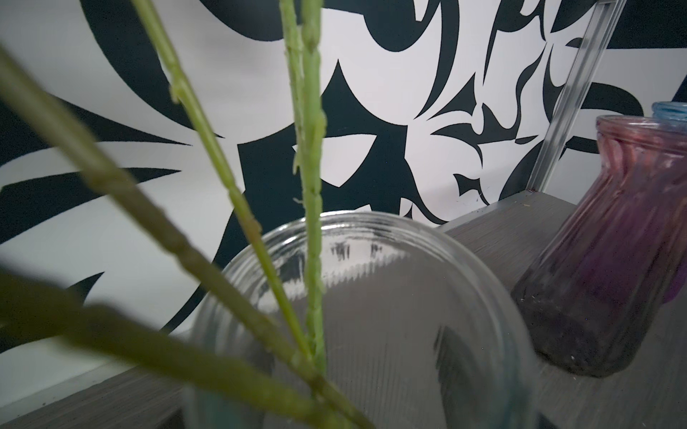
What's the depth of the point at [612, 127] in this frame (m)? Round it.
About 0.18 meters from the camera.
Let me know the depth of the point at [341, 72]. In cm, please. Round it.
I'd say 27 centimeters.
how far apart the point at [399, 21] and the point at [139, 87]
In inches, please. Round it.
About 11 inches apart.
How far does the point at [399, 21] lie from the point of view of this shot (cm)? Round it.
The depth is 28 centimeters.
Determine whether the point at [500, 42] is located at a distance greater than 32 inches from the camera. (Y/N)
N
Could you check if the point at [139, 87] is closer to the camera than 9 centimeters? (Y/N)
N
